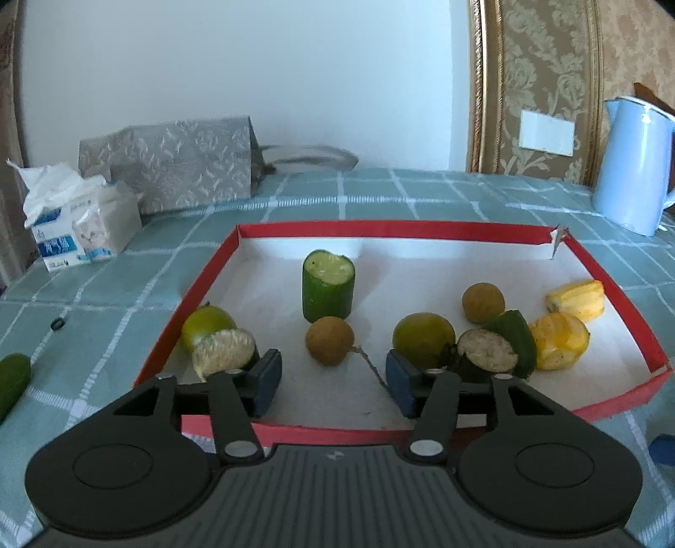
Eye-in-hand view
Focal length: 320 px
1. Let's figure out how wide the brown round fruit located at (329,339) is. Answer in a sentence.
The breadth of the brown round fruit located at (329,339) is about 26 millimeters.
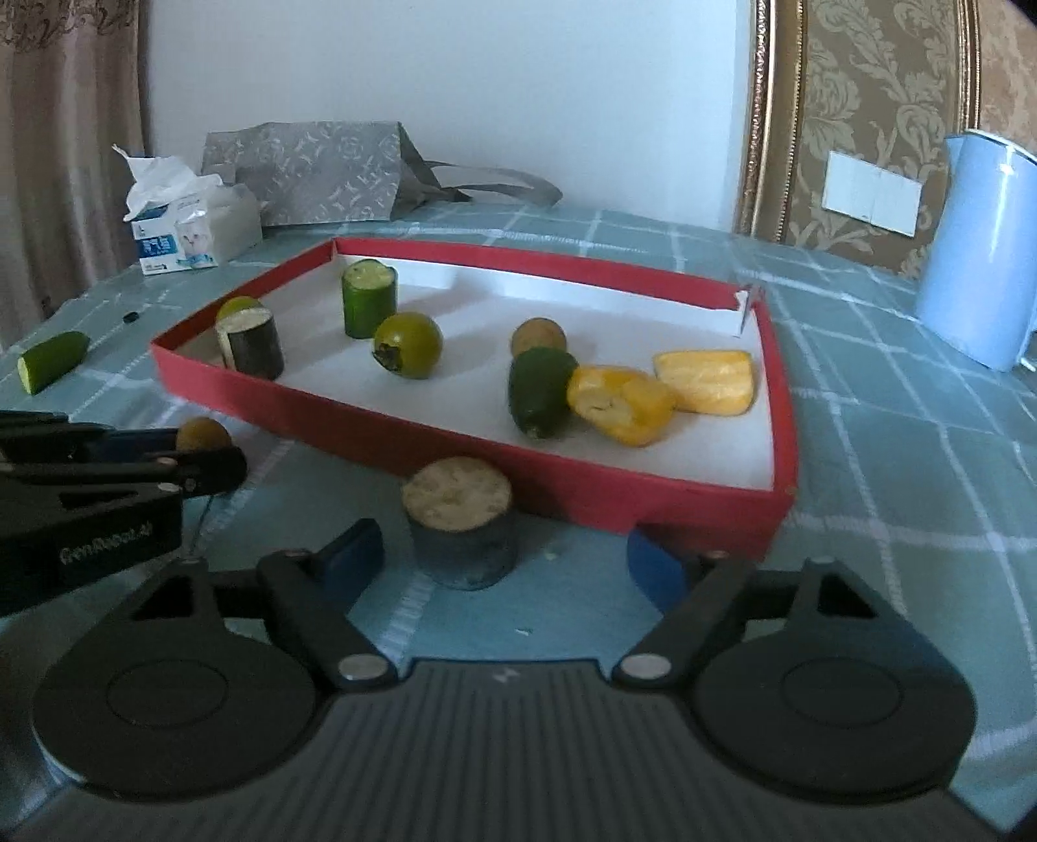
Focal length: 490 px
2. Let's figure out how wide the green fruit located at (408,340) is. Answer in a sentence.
The breadth of the green fruit located at (408,340) is about 34 millimeters.
